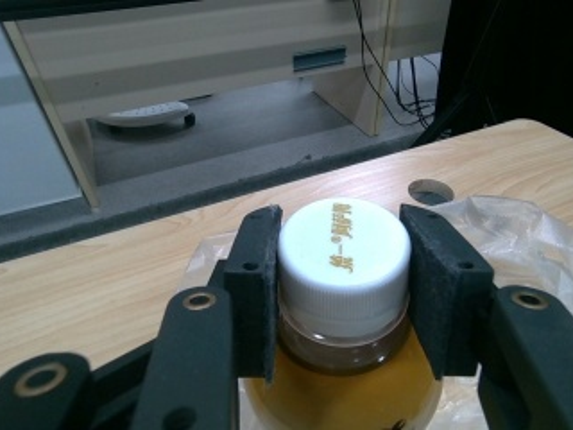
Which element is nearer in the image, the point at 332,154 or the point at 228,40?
the point at 228,40

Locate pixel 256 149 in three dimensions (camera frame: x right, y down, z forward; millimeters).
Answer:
(-124, -276, 1643)

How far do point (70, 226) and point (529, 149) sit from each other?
1.31 metres

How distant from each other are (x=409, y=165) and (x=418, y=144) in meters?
1.04

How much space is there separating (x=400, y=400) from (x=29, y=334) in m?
0.32

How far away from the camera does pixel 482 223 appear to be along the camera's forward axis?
0.854 ft

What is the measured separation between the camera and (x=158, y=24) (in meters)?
1.14

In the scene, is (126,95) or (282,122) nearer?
(126,95)

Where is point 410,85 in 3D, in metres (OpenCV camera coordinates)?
(0.558, -0.582, 1.715)

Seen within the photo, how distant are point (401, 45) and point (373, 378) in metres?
1.64

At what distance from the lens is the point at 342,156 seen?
1.58 metres

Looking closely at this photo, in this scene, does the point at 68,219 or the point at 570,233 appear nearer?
the point at 570,233

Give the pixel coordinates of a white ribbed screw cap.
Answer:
[344, 246]

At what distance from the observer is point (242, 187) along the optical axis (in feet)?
4.72

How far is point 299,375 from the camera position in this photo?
84 millimetres

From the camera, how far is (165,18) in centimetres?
113.4

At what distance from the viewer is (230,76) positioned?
4.273ft

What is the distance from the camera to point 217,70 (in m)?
1.28
